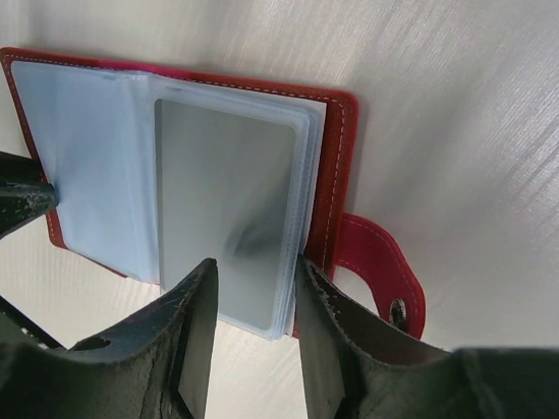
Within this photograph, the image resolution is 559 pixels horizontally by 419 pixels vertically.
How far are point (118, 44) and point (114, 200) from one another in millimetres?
66

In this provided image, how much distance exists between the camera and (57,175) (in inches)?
7.31

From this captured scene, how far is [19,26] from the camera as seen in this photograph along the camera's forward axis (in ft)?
0.545

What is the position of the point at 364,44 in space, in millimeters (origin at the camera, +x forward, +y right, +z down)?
(114, 24, -47)

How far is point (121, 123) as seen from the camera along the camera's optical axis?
0.506ft

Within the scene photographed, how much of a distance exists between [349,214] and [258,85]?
0.053 meters

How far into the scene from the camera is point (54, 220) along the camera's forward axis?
0.683 ft

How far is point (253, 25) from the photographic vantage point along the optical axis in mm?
125

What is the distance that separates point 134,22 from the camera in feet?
0.466

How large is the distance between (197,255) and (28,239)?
0.442 ft

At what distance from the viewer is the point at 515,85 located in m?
0.104

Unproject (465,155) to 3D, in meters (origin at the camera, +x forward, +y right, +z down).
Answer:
(0.116, 0.053, -0.016)

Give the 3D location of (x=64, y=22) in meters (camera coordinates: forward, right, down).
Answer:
(0.155, -0.086, -0.075)

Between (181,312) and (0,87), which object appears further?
(0,87)

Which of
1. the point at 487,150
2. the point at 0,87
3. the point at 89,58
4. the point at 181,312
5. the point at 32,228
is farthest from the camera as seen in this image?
the point at 32,228

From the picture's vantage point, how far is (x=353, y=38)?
4.52 inches

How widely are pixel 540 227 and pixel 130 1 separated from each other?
0.152 m

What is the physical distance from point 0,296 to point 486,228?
1.049ft

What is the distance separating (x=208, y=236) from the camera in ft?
0.523

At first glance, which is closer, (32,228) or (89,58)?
(89,58)

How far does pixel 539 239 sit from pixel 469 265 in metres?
0.021

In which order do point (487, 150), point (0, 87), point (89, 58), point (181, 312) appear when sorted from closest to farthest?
point (181, 312) → point (487, 150) → point (89, 58) → point (0, 87)

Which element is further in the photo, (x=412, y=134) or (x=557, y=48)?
(x=412, y=134)
